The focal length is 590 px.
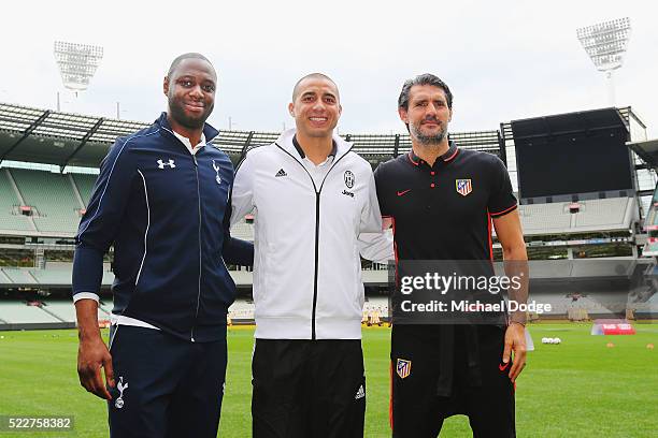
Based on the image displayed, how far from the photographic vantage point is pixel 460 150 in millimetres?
3707

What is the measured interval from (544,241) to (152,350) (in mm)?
56069

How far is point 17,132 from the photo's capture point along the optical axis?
1726 inches

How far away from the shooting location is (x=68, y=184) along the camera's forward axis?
176 ft

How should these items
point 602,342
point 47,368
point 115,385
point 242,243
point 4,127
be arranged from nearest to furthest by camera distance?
point 115,385, point 242,243, point 47,368, point 602,342, point 4,127

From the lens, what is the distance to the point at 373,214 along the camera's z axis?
367cm

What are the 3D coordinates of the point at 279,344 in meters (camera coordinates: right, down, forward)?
(-0.27, 0.67, 3.17)

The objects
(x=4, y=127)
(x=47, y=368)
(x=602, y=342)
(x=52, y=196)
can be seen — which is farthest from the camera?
(x=52, y=196)

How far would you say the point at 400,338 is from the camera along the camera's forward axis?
3469 mm

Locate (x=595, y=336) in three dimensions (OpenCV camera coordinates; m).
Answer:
(11.37, 5.03, 25.31)

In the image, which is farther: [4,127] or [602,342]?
[4,127]

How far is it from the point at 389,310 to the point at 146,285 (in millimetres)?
1509

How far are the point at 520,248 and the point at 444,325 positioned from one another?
68 centimetres

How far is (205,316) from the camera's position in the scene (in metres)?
3.28

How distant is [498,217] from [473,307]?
22.6 inches

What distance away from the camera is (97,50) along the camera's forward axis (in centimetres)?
5209

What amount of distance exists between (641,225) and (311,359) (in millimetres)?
56451

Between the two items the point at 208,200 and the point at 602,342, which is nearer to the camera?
the point at 208,200

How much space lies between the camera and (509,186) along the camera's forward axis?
362 centimetres

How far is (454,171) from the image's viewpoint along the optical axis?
3.58 metres

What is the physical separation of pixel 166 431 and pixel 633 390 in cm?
914

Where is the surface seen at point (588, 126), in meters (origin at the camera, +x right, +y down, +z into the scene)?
(22.39, -8.02, 51.09)

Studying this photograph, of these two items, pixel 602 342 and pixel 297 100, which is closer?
pixel 297 100
